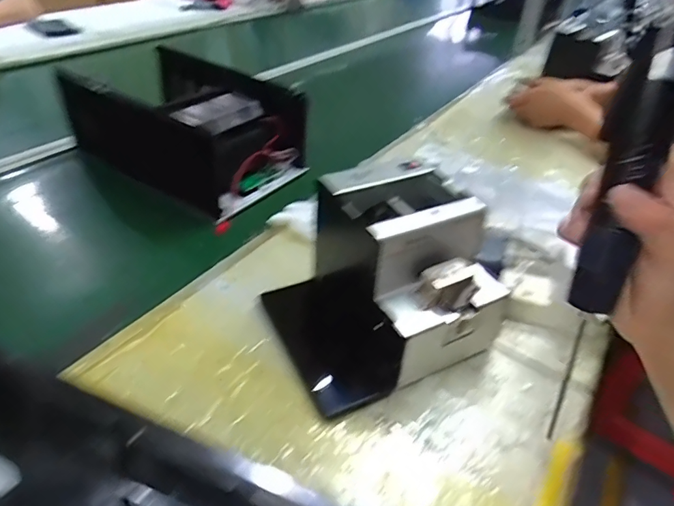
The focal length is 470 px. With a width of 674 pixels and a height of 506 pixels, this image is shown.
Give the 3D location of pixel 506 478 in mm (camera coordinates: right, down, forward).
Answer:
(139, 185, 380)

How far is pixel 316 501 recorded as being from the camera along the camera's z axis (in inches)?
9.01

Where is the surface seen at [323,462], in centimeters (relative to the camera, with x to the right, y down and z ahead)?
(-1.1, 17.2, 38.1)

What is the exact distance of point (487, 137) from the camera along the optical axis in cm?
95.5

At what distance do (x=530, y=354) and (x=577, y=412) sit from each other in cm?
6.8

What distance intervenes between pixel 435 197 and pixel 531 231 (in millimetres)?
218

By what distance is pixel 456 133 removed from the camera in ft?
3.155

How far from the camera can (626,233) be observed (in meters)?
0.310

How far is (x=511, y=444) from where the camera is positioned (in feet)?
1.341

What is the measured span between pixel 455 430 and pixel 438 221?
18.9cm

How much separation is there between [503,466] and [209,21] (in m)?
1.573

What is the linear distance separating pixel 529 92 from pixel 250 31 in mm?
1338

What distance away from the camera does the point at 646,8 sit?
1417 millimetres

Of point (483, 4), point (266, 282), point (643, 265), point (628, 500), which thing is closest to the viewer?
point (643, 265)

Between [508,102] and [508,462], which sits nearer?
[508,462]

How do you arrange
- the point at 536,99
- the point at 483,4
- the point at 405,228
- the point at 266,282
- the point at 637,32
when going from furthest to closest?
the point at 483,4
the point at 637,32
the point at 536,99
the point at 266,282
the point at 405,228

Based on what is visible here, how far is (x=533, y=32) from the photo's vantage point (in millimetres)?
1469

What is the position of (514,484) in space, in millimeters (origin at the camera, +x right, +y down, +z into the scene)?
(144, 188, 377)

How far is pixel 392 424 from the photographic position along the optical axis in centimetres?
41.2

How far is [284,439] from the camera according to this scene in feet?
1.289

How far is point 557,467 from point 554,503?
0.037 m

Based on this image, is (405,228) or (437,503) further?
(405,228)

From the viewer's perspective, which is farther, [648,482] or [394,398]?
[648,482]
